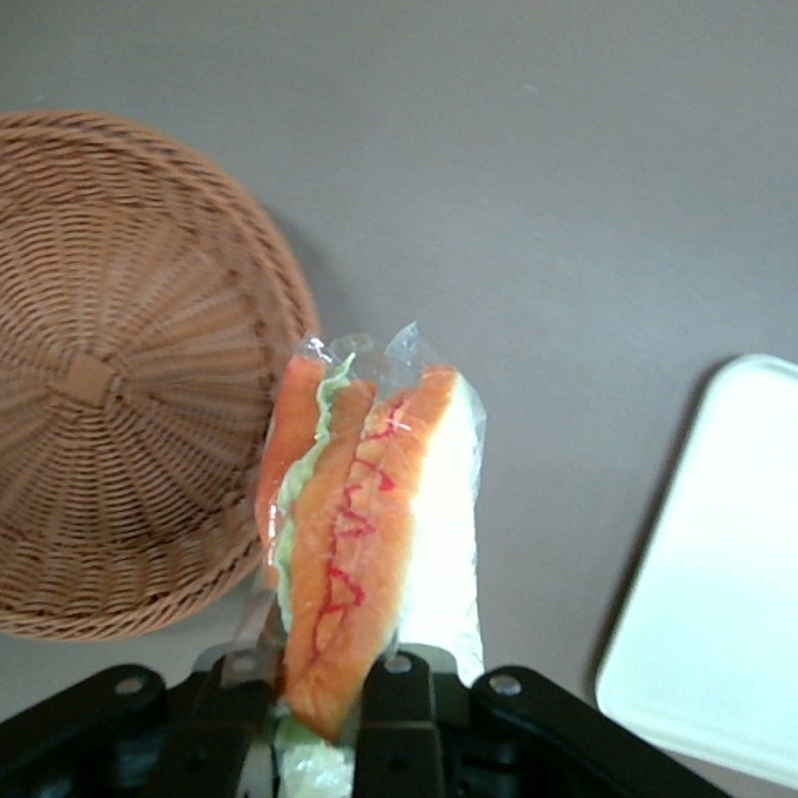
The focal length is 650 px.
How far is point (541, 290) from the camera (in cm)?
40.7
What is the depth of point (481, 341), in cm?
41.0
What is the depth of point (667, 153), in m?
0.40
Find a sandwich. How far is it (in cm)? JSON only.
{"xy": [359, 524], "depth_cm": 13.3}
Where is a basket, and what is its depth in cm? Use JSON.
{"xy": [54, 368], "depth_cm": 38.9}
